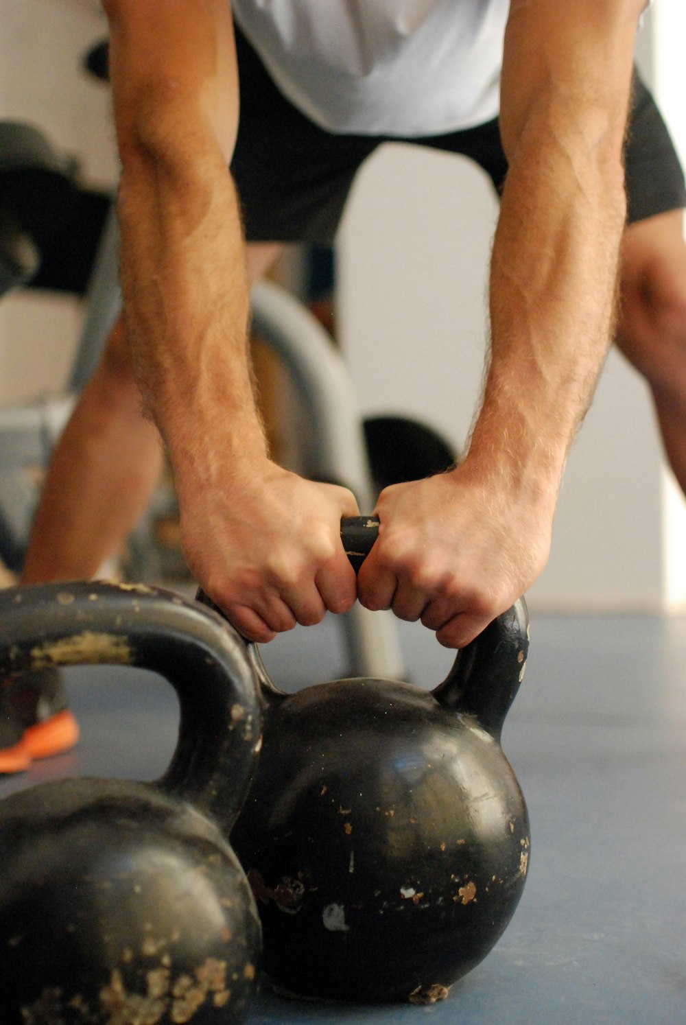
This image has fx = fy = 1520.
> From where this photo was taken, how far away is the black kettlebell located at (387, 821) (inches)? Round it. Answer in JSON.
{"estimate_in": 32}
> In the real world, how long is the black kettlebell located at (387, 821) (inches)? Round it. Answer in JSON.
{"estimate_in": 10}
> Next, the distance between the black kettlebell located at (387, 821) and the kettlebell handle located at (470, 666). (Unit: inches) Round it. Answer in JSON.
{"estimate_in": 4}
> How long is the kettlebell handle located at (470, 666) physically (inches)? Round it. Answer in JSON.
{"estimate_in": 8}
